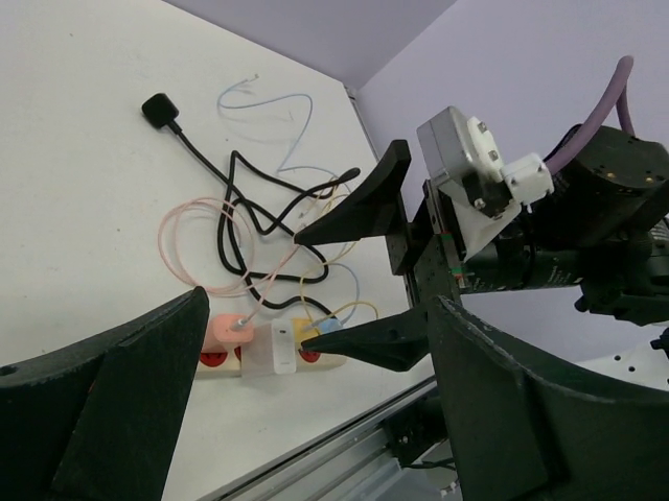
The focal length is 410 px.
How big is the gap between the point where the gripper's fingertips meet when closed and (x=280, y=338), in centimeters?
27.6

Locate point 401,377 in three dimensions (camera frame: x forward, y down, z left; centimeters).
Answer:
(66.6, 20.3, -11.2)

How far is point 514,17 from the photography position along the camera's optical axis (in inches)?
31.71

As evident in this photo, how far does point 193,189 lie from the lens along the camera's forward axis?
53.3cm

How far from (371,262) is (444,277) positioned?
505mm

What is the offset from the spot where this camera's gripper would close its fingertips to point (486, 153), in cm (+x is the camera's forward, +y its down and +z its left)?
(5.2, -6.7, -8.2)

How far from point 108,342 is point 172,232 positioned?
16.31 inches

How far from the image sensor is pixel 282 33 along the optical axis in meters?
0.810

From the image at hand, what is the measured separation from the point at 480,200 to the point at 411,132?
820mm

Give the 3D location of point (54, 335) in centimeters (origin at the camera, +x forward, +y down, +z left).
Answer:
(35.4, 7.2, 24.3)

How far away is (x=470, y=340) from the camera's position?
0.103 m

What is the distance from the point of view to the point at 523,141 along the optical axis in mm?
807

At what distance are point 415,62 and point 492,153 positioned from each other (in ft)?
2.805

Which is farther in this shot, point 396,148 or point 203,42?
point 203,42

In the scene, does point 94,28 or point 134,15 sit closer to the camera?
point 94,28

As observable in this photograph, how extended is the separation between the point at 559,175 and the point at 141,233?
40.9 cm

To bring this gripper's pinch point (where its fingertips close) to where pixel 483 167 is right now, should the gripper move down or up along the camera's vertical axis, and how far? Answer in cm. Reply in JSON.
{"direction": "up", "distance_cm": 5.9}

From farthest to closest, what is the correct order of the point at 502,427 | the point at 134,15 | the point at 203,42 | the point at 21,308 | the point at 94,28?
the point at 203,42
the point at 134,15
the point at 94,28
the point at 21,308
the point at 502,427

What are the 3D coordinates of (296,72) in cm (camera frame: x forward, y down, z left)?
(85.8, -38.1, 7.7)

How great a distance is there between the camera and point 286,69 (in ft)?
2.744

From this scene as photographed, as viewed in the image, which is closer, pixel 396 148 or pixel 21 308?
pixel 396 148

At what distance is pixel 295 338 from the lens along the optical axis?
44.5 cm

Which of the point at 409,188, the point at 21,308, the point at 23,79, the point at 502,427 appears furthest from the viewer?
the point at 409,188

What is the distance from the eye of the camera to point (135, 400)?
0.316 feet

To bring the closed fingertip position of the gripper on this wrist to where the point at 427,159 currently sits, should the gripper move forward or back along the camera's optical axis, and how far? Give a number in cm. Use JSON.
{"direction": "forward", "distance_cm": 6.8}

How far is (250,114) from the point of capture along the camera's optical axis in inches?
27.02

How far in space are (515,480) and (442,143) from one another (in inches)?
6.58
